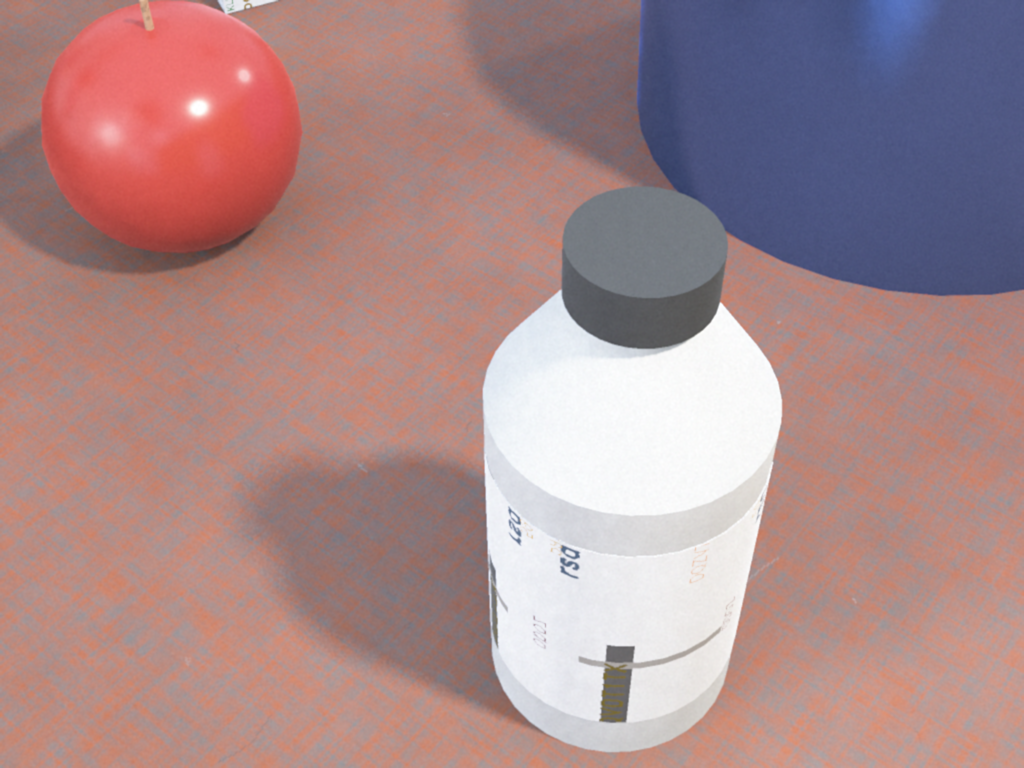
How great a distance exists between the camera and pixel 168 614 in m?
0.358

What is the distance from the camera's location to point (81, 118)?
400 millimetres

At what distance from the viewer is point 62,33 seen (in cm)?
53.6

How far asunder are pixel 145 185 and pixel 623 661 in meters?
0.207

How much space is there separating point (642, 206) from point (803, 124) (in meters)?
0.169

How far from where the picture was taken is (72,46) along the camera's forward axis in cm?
41.3

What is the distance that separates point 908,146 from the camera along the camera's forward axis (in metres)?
0.393

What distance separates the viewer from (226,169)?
0.407 meters

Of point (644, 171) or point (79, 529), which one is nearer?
point (79, 529)

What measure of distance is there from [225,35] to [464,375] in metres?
0.126

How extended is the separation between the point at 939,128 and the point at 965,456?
0.094 m

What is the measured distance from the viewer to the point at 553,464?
261 mm

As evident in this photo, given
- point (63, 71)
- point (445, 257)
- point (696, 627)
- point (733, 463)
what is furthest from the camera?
point (445, 257)

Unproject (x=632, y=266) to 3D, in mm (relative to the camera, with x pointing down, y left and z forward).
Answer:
(-21, -21, 242)

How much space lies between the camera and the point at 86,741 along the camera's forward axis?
13.14 inches

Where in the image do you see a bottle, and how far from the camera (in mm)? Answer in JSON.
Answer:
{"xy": [625, 477], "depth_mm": 256}

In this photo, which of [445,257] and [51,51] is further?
[51,51]

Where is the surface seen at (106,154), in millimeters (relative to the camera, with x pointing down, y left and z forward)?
(-67, 119, 399)
